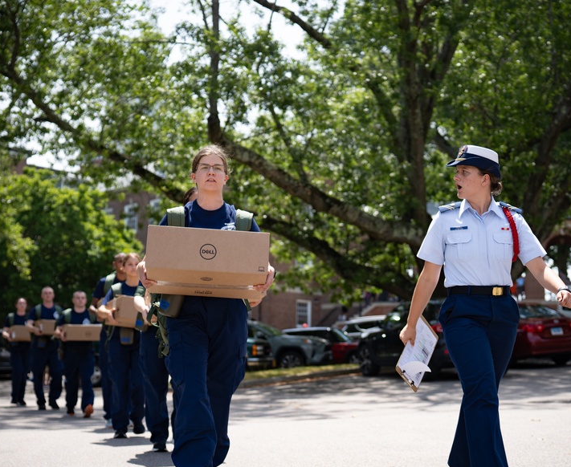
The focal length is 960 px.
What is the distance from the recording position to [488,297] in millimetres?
5545

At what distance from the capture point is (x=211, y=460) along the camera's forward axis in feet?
17.9

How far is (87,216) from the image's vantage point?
49.5 metres

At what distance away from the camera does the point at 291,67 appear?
74.3 ft

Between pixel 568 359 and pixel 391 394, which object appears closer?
pixel 391 394

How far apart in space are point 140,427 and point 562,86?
17954 mm

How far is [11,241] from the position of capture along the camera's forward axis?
3535 centimetres

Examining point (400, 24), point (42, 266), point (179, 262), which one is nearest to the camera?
point (179, 262)

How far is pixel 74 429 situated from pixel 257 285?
6505 millimetres

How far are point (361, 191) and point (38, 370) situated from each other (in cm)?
1307

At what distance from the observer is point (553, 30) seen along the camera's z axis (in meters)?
23.9

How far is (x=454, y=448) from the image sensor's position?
573cm

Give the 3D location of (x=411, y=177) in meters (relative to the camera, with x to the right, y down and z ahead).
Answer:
(3.16, -1.40, 24.36)

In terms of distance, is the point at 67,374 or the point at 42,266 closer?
the point at 67,374

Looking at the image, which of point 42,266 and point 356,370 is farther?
point 42,266

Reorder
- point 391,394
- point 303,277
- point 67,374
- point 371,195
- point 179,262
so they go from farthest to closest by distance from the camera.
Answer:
point 303,277 > point 371,195 > point 391,394 > point 67,374 > point 179,262

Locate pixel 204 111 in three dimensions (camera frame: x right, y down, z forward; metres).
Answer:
(-1.99, -3.01, 23.72)

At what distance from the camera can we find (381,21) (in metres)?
22.2

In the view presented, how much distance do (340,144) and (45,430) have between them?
652 inches

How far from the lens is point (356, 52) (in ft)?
82.8

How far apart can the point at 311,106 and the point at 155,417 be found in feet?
50.7

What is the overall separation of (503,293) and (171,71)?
59.9ft

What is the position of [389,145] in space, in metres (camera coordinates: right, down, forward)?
(2.81, -2.38, 26.39)
